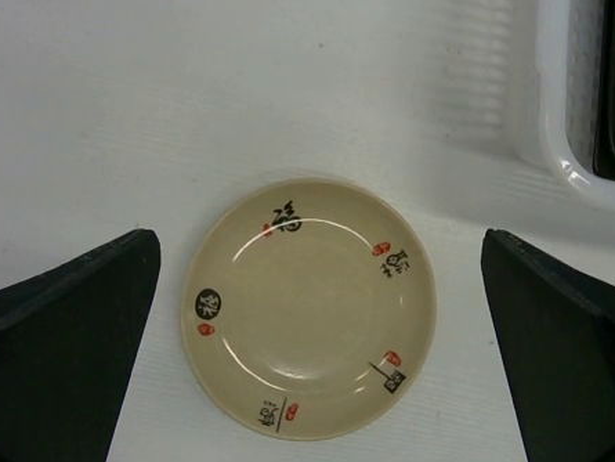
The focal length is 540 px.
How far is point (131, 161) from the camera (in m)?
0.315
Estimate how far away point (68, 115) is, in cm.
31.2
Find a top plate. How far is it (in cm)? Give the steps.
Pixel: (310, 306)
Edges: (308, 180), (308, 439)
Size in pixels = 439 - 180 = 259 px
True size ≈ 15.0 cm
Depth = focal length · true size / size in pixels = 540 · 15.0 / 259 = 31.3 cm
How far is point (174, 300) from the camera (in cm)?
31.2
